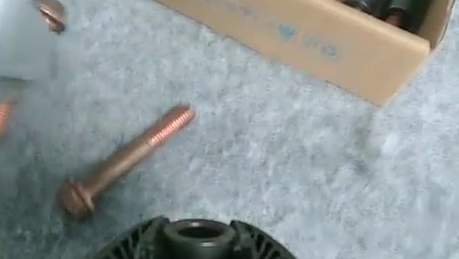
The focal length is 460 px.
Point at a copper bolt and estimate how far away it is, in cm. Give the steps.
Location: (79, 195)
Opposite edges: (65, 209), (178, 106)
Span in the image = √((178 - 65)² + (209 - 106)²) = 153 px
True span ≈ 7.2 cm
Depth = focal length × true span / span in the image = 460 × 7.2 / 153 = 21.6 cm
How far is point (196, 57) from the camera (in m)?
0.24
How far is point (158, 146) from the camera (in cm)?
22.1
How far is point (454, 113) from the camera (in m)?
0.24
